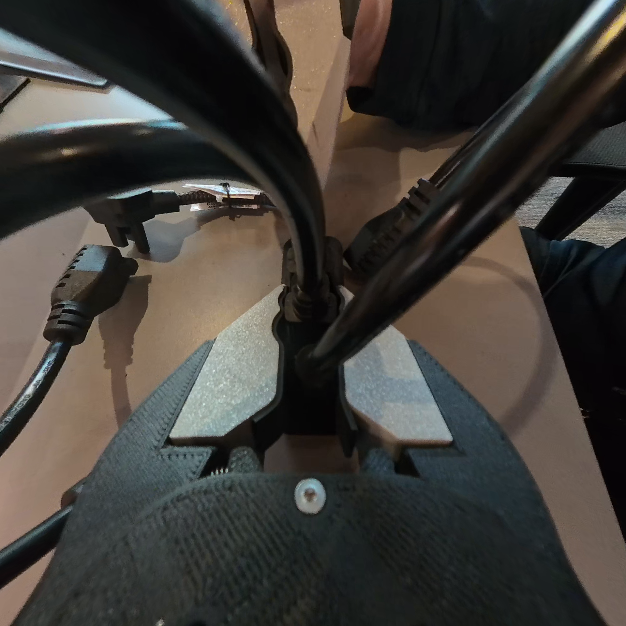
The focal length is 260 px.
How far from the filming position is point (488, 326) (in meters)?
0.17

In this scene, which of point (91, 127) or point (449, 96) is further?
point (449, 96)

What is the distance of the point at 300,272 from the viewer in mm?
88

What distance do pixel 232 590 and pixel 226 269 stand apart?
0.580 ft

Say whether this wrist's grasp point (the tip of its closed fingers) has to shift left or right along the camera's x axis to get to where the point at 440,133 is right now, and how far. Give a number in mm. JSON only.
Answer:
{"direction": "right", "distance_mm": 119}

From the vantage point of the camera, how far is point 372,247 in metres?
0.15

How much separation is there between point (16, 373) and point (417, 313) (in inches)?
10.15

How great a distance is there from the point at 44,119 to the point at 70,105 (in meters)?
0.03

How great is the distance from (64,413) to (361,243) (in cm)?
20.4

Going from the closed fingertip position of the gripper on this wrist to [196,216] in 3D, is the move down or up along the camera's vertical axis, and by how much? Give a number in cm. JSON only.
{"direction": "up", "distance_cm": 6.3}

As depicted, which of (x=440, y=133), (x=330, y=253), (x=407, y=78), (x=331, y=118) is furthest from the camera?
(x=440, y=133)

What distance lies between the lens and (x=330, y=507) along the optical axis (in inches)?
1.91

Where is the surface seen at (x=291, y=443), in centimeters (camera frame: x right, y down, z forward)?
(-1.2, 7.3, 14.7)

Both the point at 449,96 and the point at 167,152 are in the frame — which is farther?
the point at 449,96

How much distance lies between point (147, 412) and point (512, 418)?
18.1 centimetres

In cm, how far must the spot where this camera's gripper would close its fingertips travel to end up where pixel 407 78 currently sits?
18.8

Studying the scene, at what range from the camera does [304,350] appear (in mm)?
86

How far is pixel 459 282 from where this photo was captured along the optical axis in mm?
185

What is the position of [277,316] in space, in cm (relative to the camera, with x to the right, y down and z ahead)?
(-1.4, 0.2, 10.8)

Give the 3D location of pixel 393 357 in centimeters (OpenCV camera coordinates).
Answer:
(2.7, 1.5, 8.7)

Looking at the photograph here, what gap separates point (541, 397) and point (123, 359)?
256 mm

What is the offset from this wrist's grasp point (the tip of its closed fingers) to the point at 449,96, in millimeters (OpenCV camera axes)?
(111, -161, 61)

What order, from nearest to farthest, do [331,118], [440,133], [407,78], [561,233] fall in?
[331,118] < [407,78] < [440,133] < [561,233]

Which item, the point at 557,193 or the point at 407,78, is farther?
the point at 557,193

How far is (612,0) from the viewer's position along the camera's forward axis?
0.03m

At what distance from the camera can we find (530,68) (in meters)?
0.21

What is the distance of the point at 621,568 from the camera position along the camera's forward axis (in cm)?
12.5
